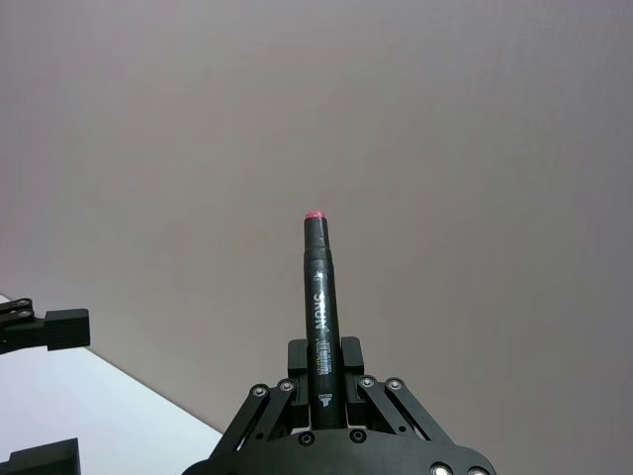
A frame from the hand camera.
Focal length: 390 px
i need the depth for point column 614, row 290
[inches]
Around 9.1 inches
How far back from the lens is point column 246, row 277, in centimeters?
Around 37.1 centimeters
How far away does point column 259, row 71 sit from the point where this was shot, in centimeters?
Around 34.3 centimeters
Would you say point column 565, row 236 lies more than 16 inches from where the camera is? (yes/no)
No
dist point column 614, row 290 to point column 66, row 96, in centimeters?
Around 59.5 centimeters
